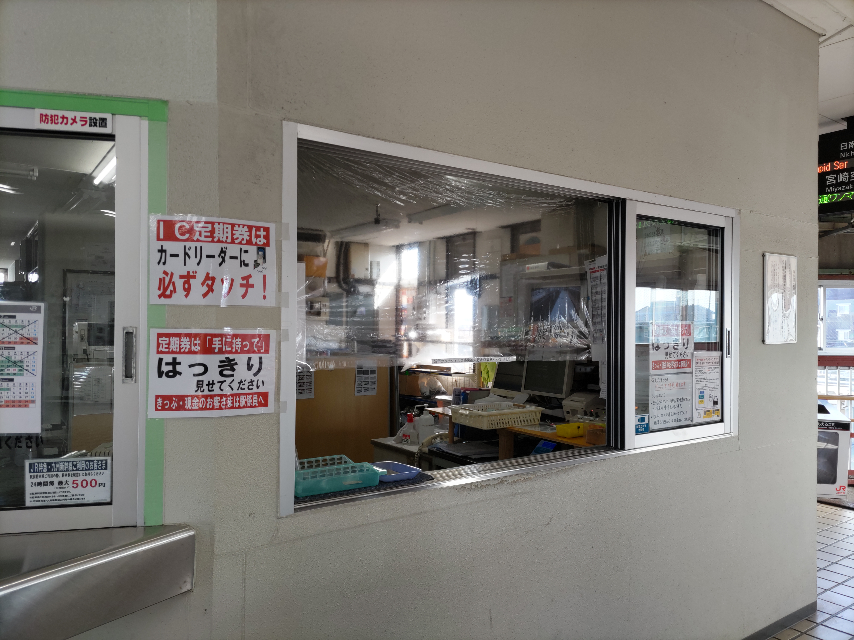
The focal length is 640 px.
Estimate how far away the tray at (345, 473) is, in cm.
188.1
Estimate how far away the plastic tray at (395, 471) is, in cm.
199.5
